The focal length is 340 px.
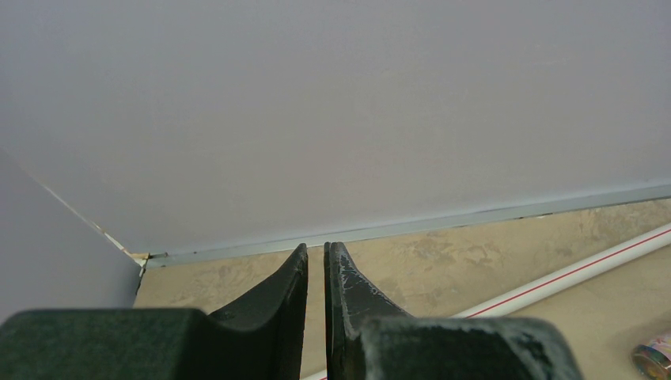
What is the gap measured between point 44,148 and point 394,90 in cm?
44.8

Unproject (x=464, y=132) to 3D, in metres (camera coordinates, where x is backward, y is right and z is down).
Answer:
(-0.452, 0.164, -0.081)

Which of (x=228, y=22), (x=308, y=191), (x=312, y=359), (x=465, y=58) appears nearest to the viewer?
(x=228, y=22)

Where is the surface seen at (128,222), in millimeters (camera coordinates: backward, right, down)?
(-554, -349, 48)

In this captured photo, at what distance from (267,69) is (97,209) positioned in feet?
1.227

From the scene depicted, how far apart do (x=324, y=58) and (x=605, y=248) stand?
0.493 m

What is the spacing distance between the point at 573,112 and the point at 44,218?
2.399 ft

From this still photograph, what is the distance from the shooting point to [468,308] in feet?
1.566

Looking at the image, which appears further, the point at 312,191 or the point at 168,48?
the point at 312,191

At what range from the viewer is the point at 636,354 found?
1.297 feet

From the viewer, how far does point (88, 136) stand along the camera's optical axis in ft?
1.383

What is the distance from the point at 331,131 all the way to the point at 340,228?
0.213m

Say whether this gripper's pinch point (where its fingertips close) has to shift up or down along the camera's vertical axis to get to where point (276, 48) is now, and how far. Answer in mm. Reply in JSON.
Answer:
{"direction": "up", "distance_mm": 175}

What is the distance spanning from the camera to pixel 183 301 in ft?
1.822

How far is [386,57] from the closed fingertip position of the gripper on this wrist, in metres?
0.283

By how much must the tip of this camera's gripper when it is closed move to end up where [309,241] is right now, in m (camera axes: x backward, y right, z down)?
(-0.448, -0.046, 0.060)

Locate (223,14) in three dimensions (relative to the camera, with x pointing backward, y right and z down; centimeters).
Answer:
(-32.5, -11.3, -17.2)

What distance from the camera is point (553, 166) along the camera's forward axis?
1.678ft

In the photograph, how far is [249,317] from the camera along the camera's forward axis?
0.070 meters

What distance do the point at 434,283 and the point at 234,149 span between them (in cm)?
34.7

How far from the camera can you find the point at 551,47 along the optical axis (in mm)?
368

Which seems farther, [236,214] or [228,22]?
[236,214]

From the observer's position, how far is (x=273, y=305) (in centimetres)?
8.0

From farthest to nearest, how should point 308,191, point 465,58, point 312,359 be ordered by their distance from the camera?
point 308,191 → point 312,359 → point 465,58

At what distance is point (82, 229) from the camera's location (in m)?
0.532

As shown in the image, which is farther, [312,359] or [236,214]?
[236,214]

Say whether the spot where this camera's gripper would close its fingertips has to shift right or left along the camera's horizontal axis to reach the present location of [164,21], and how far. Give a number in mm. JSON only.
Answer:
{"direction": "left", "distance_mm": 163}
